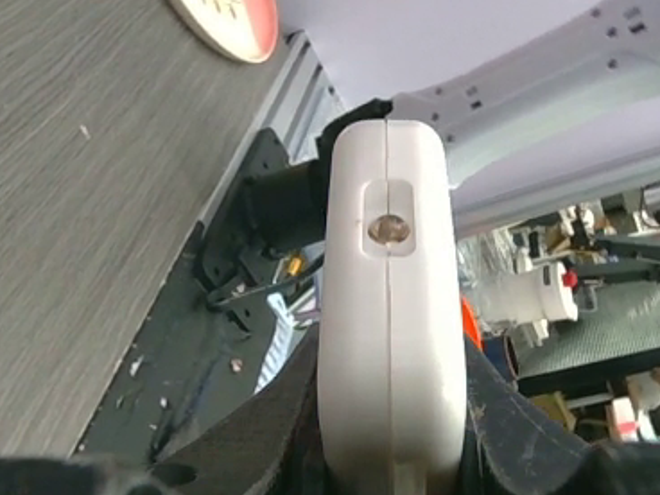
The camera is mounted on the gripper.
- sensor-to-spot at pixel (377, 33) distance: 78 cm.
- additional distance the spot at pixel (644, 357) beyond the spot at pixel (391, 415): 428 cm.
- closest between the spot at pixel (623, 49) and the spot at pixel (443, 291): The spot at pixel (443, 291).
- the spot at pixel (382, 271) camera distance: 8 cm.
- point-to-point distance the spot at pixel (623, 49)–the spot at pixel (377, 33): 44 cm.
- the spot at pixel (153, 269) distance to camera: 44 cm.
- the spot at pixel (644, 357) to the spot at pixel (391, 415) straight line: 479 cm.
